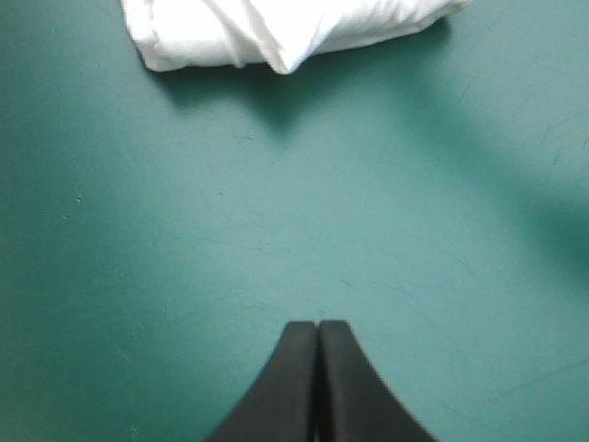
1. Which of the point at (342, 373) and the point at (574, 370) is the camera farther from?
The point at (574, 370).
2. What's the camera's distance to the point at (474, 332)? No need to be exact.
35 cm.
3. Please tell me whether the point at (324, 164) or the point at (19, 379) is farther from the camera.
The point at (324, 164).
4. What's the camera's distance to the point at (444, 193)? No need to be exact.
38 cm.
